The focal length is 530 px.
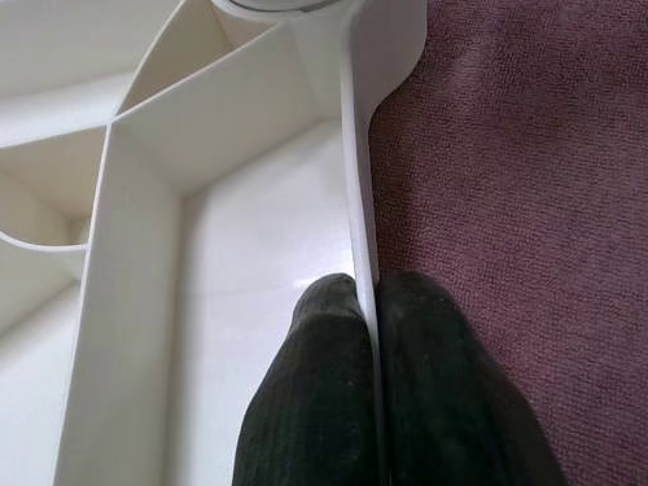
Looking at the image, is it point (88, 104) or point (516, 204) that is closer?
point (516, 204)

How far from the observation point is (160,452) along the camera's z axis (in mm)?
124

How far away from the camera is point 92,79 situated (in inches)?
7.92

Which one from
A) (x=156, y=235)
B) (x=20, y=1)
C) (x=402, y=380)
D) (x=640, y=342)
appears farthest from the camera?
(x=20, y=1)

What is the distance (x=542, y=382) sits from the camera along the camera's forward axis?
0.108m

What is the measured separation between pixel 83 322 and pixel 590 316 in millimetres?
107

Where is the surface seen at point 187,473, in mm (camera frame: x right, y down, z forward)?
(-32, 54, 121)

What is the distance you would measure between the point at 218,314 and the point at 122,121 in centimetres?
5.4

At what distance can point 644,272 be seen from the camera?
11.2 cm

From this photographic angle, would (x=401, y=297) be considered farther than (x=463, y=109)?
No

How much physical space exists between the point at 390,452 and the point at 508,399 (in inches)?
0.61

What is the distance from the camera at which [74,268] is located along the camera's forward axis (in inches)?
5.84

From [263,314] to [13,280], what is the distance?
0.252ft

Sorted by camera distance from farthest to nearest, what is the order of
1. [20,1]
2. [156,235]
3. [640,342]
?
[20,1]
[156,235]
[640,342]

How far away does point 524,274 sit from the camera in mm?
119

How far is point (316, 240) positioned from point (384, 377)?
69 mm

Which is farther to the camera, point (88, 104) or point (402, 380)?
point (88, 104)

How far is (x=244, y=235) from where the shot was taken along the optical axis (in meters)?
0.144

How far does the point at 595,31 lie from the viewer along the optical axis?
0.144m

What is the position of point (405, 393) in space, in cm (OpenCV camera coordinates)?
(1.0, 1.8, 6.3)

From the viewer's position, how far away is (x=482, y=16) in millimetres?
157

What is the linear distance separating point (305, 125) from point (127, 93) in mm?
48

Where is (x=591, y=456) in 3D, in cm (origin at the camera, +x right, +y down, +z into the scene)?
(5.1, 4.1, 9.9)
